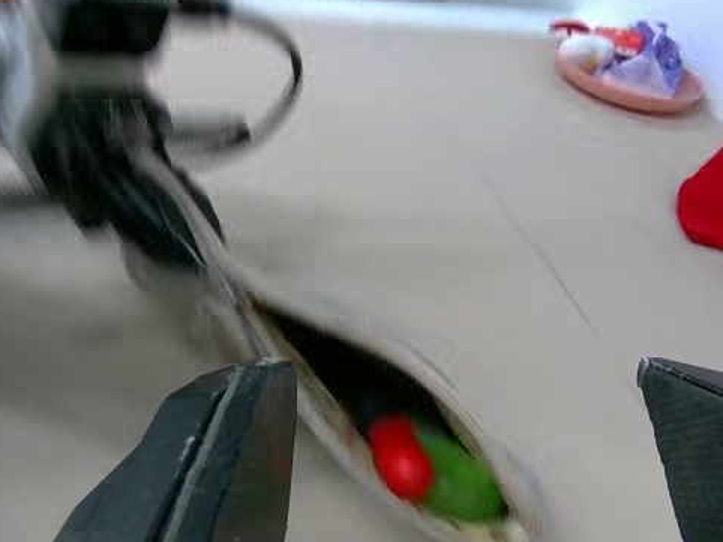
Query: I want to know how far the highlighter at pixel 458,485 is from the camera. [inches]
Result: 9.3in
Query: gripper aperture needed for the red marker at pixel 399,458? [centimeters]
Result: 2.0cm
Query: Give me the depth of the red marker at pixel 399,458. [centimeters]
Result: 23.8cm
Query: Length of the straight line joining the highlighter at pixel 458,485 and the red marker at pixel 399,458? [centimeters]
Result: 2.6cm
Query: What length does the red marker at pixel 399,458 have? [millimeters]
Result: 39mm
